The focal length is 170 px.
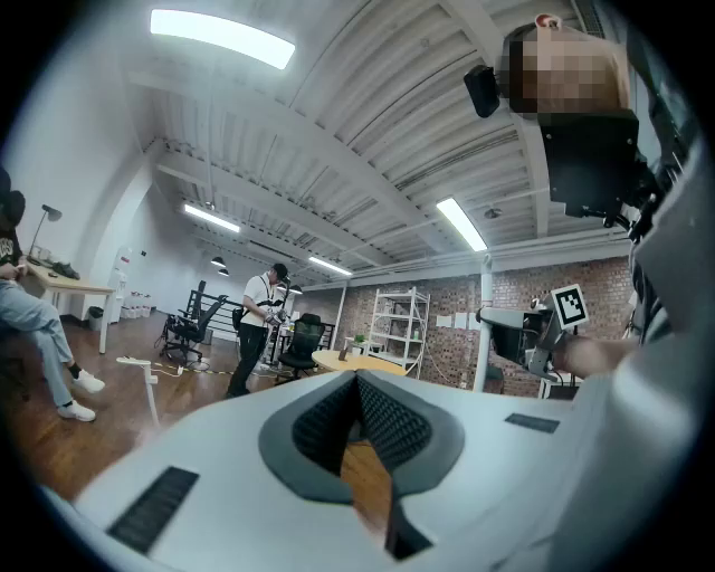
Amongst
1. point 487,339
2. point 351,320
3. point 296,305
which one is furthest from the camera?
point 296,305

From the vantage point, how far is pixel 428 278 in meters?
3.873

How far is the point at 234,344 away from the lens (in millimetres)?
3599

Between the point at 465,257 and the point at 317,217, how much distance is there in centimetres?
308.5

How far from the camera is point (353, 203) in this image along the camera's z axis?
286.6cm

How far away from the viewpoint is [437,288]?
3627mm

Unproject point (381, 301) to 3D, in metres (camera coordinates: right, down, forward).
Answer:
(0.651, 0.561, 4.708)

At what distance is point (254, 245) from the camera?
15.217 ft

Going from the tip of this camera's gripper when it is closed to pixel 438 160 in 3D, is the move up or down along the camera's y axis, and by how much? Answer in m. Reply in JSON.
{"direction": "up", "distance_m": 1.536}

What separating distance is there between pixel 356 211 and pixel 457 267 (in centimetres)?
243.1

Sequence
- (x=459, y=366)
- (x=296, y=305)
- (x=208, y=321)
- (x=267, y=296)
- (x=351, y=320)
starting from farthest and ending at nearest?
1. (x=296, y=305)
2. (x=351, y=320)
3. (x=459, y=366)
4. (x=208, y=321)
5. (x=267, y=296)

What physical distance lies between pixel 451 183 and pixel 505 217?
122.3cm

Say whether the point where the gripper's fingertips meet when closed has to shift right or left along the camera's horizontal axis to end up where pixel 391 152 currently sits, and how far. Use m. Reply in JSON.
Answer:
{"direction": "right", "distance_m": 0.397}

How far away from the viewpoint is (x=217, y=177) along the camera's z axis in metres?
2.143

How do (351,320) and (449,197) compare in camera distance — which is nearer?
(449,197)

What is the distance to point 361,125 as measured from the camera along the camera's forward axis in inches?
58.20

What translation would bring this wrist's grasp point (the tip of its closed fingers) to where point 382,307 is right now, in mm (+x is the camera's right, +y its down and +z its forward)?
(663, 684, 4499)

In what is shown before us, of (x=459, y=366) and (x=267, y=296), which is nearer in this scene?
(x=267, y=296)

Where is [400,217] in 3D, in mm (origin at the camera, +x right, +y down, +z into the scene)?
(650, -990, 2476)

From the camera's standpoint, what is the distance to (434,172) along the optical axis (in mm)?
1880

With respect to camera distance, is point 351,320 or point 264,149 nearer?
point 264,149

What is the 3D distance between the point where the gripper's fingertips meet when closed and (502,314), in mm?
258

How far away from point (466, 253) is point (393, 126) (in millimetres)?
2437

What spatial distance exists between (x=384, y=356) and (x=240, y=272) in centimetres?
619.7

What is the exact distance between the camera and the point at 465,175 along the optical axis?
177.9cm

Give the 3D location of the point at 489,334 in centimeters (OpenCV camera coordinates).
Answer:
(23.1, 9.4, 24.6)

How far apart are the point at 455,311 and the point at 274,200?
13.676 feet
